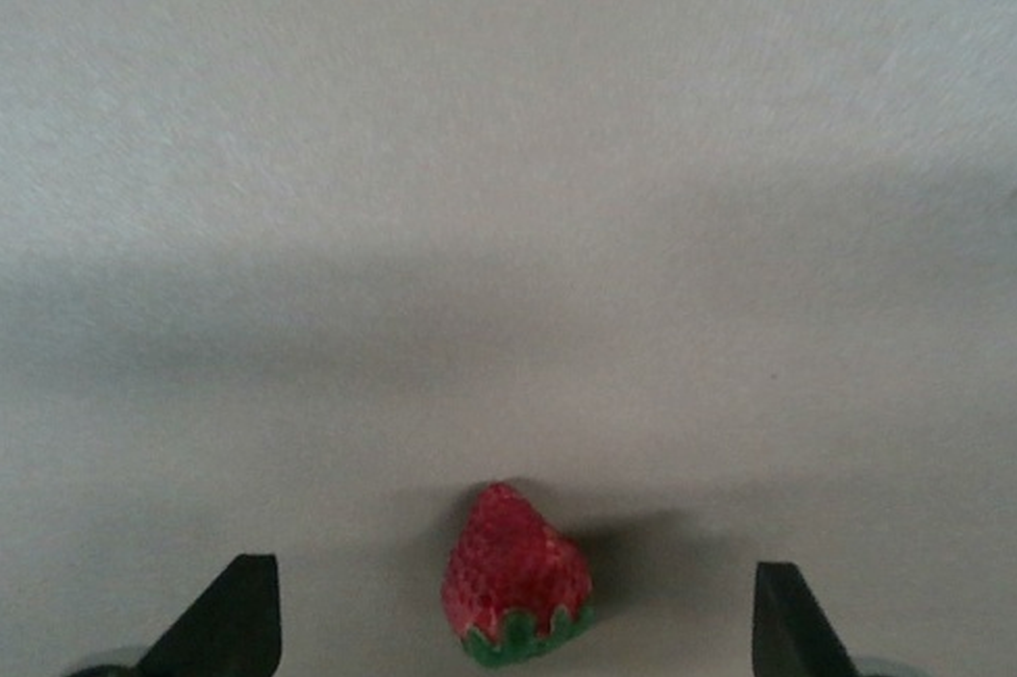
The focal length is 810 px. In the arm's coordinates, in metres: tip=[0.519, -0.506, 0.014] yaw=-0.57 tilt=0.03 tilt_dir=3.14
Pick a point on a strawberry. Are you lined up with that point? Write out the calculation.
Strawberry: pixel (513, 573)
Going straight down, the gripper lands at: (518, 612)
Gap right in the picture ≈ -0.001 m
Gap up in the picture ≈ 0.010 m
Picture right, in the arm's axes = (cos(yaw), sin(yaw)) = (cos(-0.57), sin(-0.57)) = (0.842, -0.540)
Picture up, in the arm's axes = (-sin(yaw), cos(yaw)) = (0.540, 0.842)
Move = gap right * picture right + gap up * picture up = -0.001 * (0.842, -0.540) + 0.010 * (0.540, 0.842) = (0.005, 0.009) m
Target = tip + move = (0.519, -0.506) + (0.005, 0.009) = (0.524, -0.497) m
Length of the move = sqrt(0.005^2 + 0.009^2) = 0.010 m
Lined up (within 0.02 m)? 0.010 < 0.02, so yes
